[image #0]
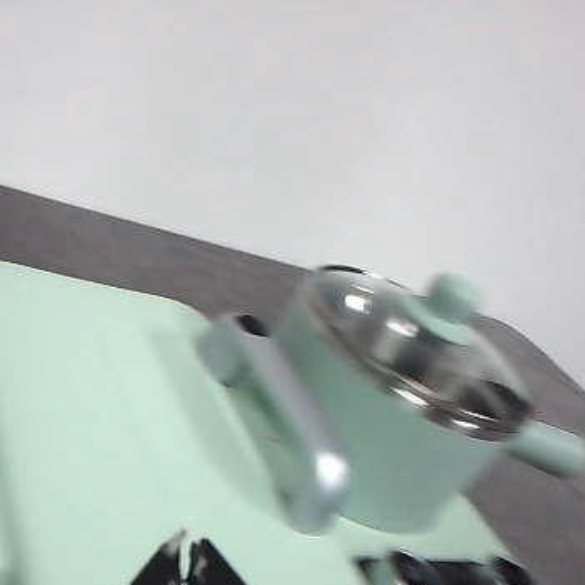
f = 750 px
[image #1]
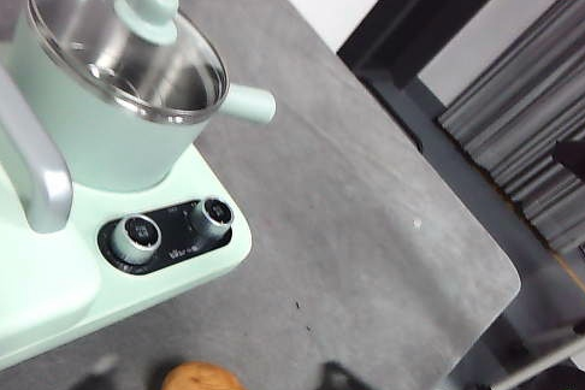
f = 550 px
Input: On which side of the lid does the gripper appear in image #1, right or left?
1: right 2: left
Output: 1
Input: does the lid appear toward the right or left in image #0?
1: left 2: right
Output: 2
